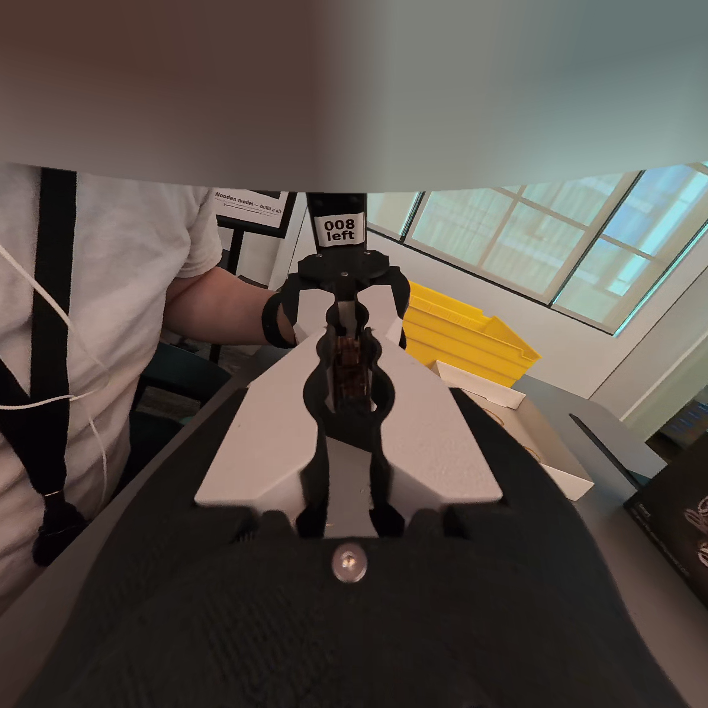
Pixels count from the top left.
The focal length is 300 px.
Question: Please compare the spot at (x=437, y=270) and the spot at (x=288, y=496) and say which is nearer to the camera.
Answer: the spot at (x=288, y=496)

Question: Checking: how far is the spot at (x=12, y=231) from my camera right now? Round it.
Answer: 5 inches

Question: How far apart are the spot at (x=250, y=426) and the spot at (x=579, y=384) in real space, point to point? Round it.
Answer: 153 inches

